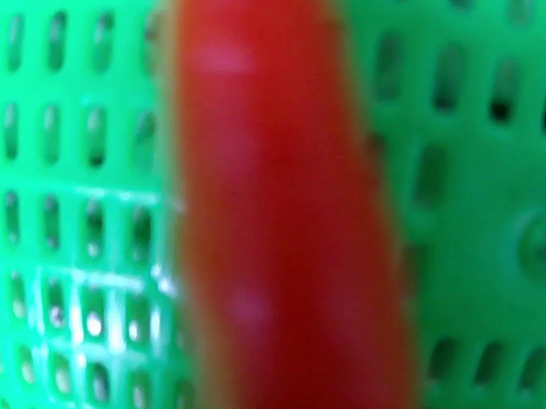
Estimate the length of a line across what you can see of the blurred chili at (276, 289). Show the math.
Real size ≈ 2.5 cm
Endpoints: (186, 295), (402, 281)
Size in the image = √((402 − 186)² + (295 − 281)²) = 216 px
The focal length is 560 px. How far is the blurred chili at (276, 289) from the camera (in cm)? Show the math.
Depth = focal length × real size ÷ size in the image = 560 × 2.5 ÷ 216 = 6.5 cm
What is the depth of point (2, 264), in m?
0.07
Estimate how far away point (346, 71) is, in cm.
5.6
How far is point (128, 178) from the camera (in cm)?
6.0
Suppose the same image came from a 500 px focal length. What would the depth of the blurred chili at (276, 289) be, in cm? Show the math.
Depth = focal length × real size ÷ size in the image = 500 × 2.5 ÷ 216 = 5.8 cm
